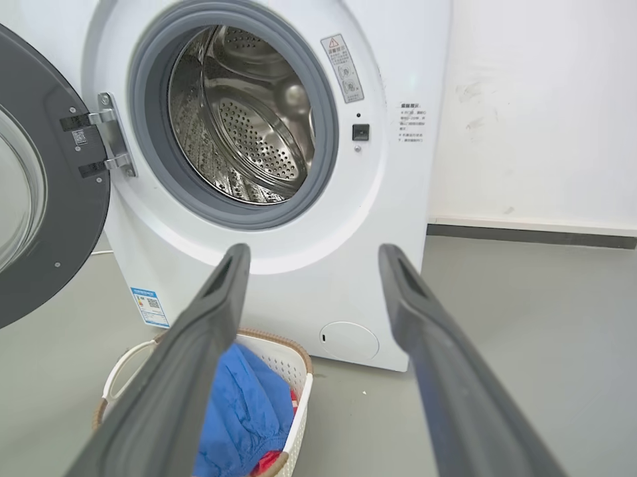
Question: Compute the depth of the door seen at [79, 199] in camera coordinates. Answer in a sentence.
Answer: Measured from the camera, the door seen at [79, 199] is 50.0 centimeters away.

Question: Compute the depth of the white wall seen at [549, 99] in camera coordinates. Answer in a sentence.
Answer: Measured from the camera, the white wall seen at [549, 99] is 84.0 centimeters away.

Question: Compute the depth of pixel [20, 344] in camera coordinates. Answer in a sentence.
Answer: Measured from the camera, pixel [20, 344] is 77.6 centimeters away.

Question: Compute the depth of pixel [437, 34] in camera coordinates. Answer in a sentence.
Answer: Measured from the camera, pixel [437, 34] is 34.6 centimeters away.

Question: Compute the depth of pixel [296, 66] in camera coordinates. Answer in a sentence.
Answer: Measured from the camera, pixel [296, 66] is 41.2 centimeters away.

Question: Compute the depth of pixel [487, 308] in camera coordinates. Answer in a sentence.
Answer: Measured from the camera, pixel [487, 308] is 81.0 centimeters away.

